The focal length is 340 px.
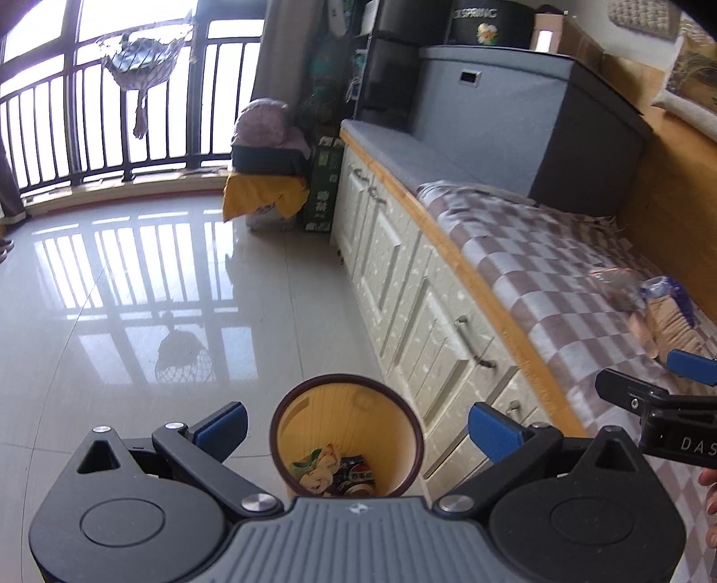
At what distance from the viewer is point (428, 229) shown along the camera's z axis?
550mm

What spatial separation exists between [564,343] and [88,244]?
1786 mm

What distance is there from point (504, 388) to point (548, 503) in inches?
16.03

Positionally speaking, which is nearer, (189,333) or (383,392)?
(383,392)

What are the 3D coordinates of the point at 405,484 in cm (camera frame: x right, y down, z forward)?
(7.0, 23.4, 45.7)

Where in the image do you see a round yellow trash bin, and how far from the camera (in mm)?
(347, 437), 695 mm

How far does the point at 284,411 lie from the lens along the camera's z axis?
52.5cm

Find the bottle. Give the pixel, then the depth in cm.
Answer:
(621, 287), 37.6 cm

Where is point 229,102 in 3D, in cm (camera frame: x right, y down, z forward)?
(-69.9, -121.7, 142.2)

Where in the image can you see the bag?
[672,314]

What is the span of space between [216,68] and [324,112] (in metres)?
0.685

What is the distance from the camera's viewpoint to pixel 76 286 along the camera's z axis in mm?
971

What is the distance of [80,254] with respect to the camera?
3.670 ft

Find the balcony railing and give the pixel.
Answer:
[90,126]

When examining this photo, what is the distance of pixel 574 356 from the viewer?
0.285 metres

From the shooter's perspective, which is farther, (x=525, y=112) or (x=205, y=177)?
(x=205, y=177)

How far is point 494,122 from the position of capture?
64.1cm

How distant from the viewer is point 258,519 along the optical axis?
0.056 meters

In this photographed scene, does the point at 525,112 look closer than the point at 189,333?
Yes

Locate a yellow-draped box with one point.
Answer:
(265, 197)

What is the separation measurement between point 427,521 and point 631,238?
0.952 metres

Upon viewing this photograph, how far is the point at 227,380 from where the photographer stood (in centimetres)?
83.9
